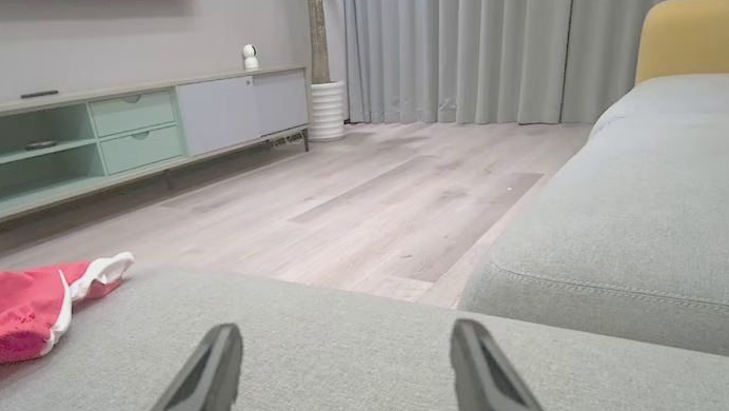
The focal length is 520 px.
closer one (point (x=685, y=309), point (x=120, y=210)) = Point (x=685, y=309).
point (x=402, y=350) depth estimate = 0.37 m.
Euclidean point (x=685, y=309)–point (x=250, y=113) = 2.65 m.
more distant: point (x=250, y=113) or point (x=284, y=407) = Point (x=250, y=113).
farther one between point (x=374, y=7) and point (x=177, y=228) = Point (x=374, y=7).
